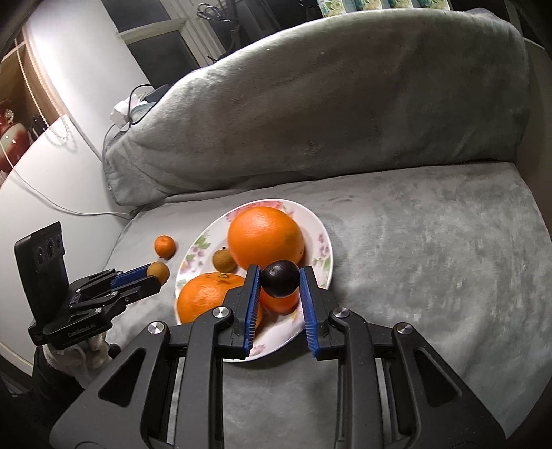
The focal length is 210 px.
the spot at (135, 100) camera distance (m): 0.326
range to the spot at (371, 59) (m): 0.150
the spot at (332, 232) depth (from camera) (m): 0.218
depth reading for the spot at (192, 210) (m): 0.374
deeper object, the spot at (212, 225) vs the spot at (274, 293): spot at (212, 225)
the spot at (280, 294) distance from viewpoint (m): 0.120
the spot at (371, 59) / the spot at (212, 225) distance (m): 0.265
